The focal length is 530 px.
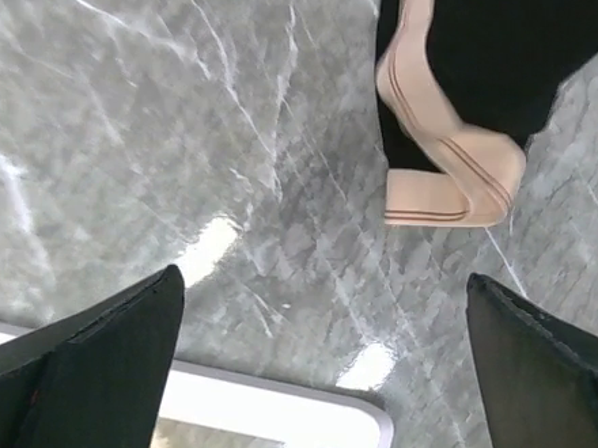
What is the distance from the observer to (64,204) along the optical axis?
345 millimetres

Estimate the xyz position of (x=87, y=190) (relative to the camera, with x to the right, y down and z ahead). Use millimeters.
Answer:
(-132, -21, 345)

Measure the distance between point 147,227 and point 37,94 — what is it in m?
0.107

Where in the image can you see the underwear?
(496, 27)

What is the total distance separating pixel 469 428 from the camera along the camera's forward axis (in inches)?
13.64

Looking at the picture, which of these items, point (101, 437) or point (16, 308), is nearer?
point (101, 437)

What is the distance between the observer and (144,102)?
1.128ft

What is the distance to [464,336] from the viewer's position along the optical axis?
0.345 metres

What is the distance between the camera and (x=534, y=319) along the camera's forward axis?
4.08 inches

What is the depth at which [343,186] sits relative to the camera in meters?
0.344

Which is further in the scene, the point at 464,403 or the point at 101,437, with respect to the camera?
the point at 464,403

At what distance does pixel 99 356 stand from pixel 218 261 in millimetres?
242

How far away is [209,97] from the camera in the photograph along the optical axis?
34.3 centimetres

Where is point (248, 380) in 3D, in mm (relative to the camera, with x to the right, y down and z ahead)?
(-31, 98, 335)

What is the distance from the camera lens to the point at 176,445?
34.8cm

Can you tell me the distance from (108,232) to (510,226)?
0.260 m

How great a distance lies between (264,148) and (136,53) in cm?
10.0
